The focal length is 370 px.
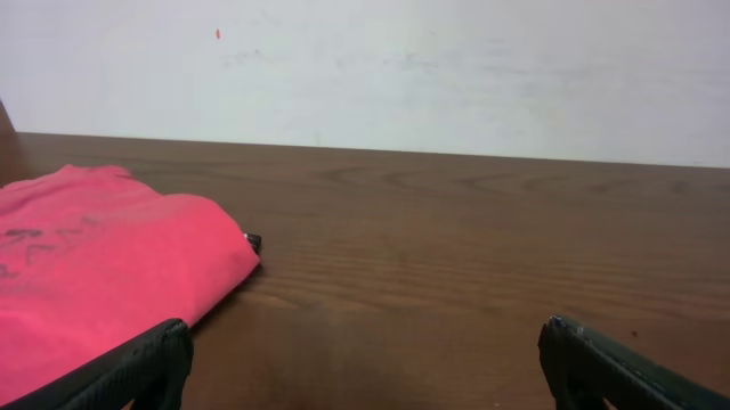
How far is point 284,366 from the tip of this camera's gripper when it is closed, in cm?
20.2

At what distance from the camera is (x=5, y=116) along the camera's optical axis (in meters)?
0.60

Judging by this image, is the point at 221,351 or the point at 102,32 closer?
the point at 221,351

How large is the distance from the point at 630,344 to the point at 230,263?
336 millimetres

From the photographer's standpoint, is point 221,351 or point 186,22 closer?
point 221,351

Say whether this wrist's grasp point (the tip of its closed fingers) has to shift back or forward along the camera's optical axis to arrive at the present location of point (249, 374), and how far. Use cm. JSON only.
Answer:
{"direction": "forward", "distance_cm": 16.7}

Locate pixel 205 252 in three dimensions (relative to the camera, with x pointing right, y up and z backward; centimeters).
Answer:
(-12.6, -3.6, -28.8)

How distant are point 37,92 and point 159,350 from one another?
0.73m

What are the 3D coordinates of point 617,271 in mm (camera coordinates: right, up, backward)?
(261, -69, -384)

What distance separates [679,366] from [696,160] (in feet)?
1.66

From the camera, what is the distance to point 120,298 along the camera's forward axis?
0.798 ft

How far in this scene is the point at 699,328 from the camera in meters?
0.32

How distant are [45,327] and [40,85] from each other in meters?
0.55

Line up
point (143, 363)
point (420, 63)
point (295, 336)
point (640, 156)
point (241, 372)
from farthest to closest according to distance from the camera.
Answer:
point (640, 156), point (420, 63), point (295, 336), point (241, 372), point (143, 363)

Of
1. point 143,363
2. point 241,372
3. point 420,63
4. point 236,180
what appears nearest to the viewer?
point 143,363

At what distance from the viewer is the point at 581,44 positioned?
0.54 metres

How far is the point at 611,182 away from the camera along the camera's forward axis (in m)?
0.57

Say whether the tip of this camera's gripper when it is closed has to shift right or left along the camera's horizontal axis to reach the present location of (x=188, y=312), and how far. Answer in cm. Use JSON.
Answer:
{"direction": "left", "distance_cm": 12.7}

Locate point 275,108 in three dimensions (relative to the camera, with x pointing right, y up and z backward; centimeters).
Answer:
(-14.7, 15.5, -59.0)

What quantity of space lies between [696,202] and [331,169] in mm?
530

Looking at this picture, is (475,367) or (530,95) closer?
(475,367)

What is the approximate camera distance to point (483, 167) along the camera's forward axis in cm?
58.5

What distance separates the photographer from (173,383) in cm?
8.5

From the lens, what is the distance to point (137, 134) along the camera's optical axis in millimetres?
615

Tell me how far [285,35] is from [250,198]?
0.820 ft

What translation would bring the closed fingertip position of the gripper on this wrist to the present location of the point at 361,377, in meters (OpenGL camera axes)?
(-0.004, -0.090, -0.170)

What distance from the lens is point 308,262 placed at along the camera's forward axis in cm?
37.0
